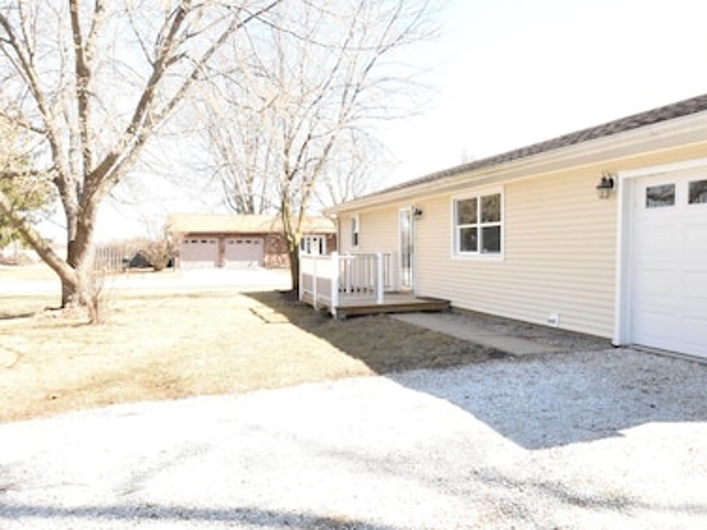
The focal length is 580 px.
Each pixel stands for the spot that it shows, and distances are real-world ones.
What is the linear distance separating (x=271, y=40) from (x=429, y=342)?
9216 mm

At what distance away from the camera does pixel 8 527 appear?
10.1 feet

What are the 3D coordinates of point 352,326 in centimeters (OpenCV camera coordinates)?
(0, 110, 1035)

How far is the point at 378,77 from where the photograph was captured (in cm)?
1680

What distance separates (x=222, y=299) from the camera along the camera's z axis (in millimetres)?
16450

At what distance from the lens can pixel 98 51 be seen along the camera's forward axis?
9.98 meters

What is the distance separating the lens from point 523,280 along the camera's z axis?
9.74 metres

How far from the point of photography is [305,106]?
15101mm

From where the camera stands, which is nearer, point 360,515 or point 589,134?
point 360,515

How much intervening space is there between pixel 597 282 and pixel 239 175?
1622 centimetres

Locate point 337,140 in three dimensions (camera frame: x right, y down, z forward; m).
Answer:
(-0.44, -3.62, 16.95)

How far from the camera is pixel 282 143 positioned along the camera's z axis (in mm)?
16503

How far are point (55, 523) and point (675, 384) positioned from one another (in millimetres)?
5329

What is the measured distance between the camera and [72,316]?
11.9 m

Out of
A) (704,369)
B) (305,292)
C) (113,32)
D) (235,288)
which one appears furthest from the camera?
(235,288)

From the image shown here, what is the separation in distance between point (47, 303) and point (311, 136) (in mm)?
8173

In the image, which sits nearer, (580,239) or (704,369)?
(704,369)

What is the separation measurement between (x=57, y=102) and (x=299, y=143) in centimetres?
785

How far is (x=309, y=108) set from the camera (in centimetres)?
1540

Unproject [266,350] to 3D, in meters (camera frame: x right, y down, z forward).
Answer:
(-1.22, 1.21, 8.19)

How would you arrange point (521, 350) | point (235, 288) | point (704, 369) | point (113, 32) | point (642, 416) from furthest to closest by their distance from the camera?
point (235, 288)
point (113, 32)
point (521, 350)
point (704, 369)
point (642, 416)

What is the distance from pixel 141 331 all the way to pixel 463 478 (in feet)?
26.7

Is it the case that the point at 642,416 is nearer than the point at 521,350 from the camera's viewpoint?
Yes
